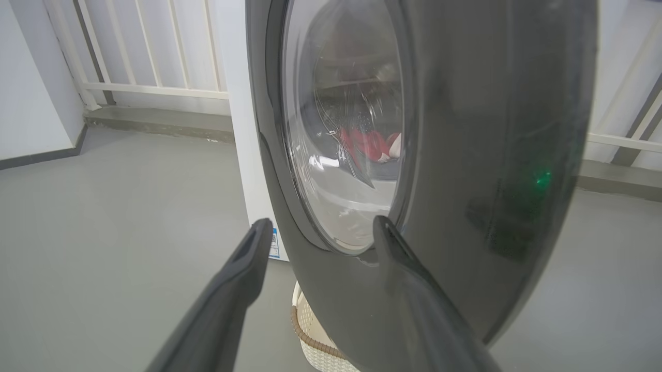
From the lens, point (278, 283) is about 617 mm away.
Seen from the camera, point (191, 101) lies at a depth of 1197 mm.
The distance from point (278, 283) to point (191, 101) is 1046 mm.
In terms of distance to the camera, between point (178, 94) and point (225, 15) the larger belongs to point (178, 94).
